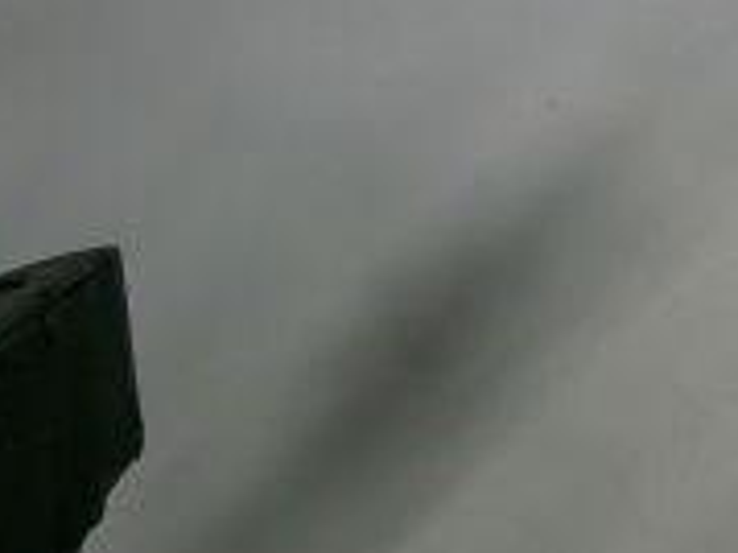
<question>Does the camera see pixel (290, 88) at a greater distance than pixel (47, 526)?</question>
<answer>yes</answer>
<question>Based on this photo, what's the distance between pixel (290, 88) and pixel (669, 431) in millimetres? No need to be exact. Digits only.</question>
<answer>87</answer>
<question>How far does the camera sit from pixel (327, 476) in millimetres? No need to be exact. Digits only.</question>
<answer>153</answer>
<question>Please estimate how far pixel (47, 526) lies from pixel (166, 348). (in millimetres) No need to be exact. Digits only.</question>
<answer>71</answer>
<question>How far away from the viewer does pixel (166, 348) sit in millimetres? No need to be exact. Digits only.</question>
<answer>150</answer>
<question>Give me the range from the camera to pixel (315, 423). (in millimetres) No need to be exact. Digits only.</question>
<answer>152</answer>
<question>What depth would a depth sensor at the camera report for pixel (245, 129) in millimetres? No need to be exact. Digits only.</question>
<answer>147</answer>
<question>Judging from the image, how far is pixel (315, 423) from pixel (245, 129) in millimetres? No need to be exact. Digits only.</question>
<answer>49</answer>
